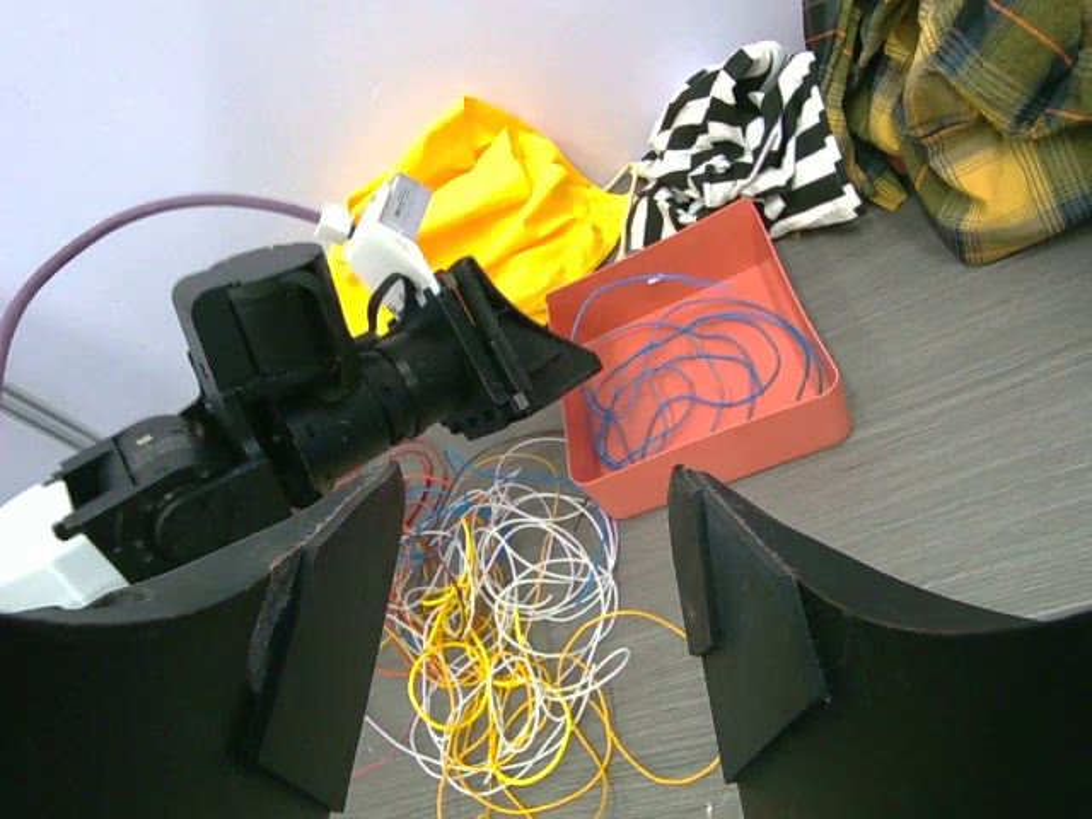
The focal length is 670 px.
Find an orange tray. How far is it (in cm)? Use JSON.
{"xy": [737, 442], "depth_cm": 42.2}
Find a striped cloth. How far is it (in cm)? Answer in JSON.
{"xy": [744, 132], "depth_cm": 52.9}
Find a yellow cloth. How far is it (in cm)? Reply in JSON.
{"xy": [514, 205], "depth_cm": 63.9}
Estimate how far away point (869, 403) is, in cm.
44.2
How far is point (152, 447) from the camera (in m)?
0.296
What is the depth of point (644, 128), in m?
0.692
